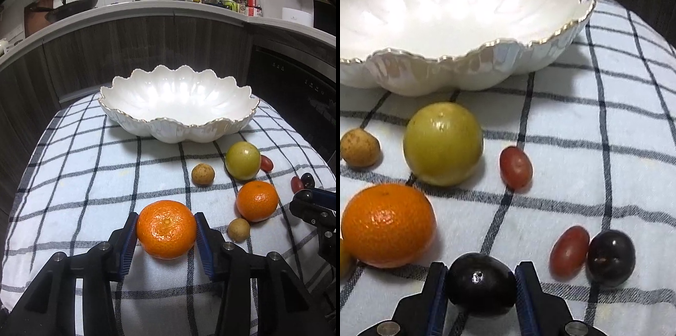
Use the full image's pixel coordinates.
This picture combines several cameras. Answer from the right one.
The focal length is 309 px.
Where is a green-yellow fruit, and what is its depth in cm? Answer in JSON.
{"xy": [443, 142], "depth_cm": 16.1}
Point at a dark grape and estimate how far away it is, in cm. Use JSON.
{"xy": [480, 284], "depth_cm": 10.8}
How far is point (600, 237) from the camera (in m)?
0.145
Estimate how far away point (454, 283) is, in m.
0.112
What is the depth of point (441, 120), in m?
0.163
